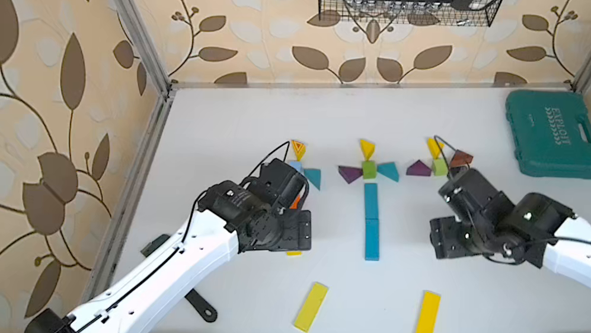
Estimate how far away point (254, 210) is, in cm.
54.5
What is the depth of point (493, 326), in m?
0.834
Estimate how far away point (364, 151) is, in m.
1.074
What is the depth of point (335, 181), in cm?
104.2
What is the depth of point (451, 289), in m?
0.875
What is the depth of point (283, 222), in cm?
72.1
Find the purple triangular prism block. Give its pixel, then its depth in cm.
(350, 174), 103.4 cm
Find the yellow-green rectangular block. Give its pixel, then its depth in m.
(313, 304), 0.858 m
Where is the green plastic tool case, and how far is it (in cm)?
(553, 135), 105.7 cm
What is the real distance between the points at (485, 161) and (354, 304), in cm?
46.2
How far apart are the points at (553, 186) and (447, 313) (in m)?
0.405
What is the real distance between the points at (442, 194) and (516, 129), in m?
0.548
